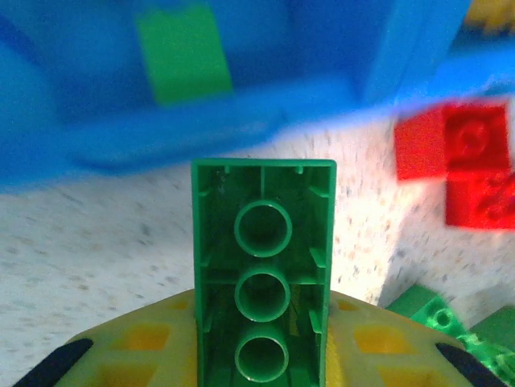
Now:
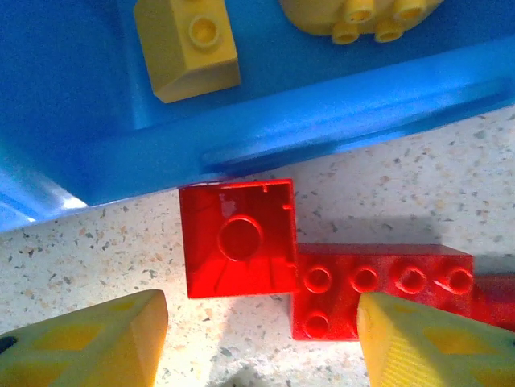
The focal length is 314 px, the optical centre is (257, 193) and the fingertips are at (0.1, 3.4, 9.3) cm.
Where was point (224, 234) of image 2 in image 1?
[461, 139]
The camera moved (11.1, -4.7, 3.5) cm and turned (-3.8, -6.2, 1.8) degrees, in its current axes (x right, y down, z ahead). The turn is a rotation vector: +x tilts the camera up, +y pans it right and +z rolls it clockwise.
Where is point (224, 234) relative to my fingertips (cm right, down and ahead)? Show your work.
Same point in image 1: (461, 139)
Lens distortion: small
Corrected for the turn = (461, 139) rotated by (3.8, 6.2, -1.8) degrees = (515, 104)
Disparity in x = 515 − 224 = 291 px
Pixels from centre = 515 − 257 = 258 px
Depth = (focal length × move right − pixels from centre × move ahead) ÷ disparity = (314 × 11.1 − 258 × 3.5) ÷ 291 = (3485.4 − 903) ÷ 291 = 2582.4 ÷ 291 = 8.9 cm
Right of the camera = (x − centre x) × depth ÷ focal length = (224 − 257) × 8.9 ÷ 314 = -0.9 cm
Down from the camera = (y − centre y) × depth ÷ focal length = (234 − 193) × 8.9 ÷ 314 = 1.2 cm
From the fingertips = (right, down, depth) − fingertips = (-0.9, 1.2, 8.9) − (0.1, 3.4, 9.3) = (-1.0, -2.2, -0.4) cm
Between the fingers? no
